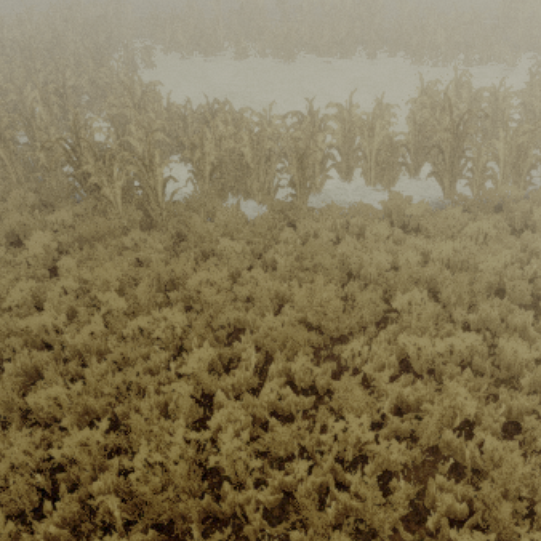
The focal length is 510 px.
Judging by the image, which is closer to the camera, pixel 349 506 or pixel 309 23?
pixel 349 506

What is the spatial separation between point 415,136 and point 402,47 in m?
12.5

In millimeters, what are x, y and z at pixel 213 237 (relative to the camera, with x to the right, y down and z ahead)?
(-992, -540, 9521)

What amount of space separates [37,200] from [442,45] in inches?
614

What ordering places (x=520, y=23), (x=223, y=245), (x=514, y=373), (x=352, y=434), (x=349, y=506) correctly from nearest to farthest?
1. (x=349, y=506)
2. (x=352, y=434)
3. (x=514, y=373)
4. (x=223, y=245)
5. (x=520, y=23)

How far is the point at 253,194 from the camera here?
11.3 m

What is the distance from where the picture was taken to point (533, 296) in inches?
306

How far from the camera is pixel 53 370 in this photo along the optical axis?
265 inches

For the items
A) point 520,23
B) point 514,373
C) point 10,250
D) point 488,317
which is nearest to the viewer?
point 514,373

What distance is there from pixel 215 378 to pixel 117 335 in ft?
5.61

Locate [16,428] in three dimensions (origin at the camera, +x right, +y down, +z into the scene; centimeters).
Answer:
(-303, 193, 625)

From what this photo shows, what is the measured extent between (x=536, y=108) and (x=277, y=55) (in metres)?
12.4

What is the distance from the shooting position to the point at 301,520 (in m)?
5.07

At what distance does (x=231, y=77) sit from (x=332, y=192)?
12649 millimetres

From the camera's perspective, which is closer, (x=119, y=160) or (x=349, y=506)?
(x=349, y=506)

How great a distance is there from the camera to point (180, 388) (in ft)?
20.5

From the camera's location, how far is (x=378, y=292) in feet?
24.8

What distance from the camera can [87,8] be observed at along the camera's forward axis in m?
26.9

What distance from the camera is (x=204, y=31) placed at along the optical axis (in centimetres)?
2310

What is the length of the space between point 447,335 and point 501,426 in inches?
68.5

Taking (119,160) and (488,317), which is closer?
(488,317)

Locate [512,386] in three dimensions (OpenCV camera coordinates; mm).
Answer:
(3161, 1519, 6294)

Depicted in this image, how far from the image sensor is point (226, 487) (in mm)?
5198
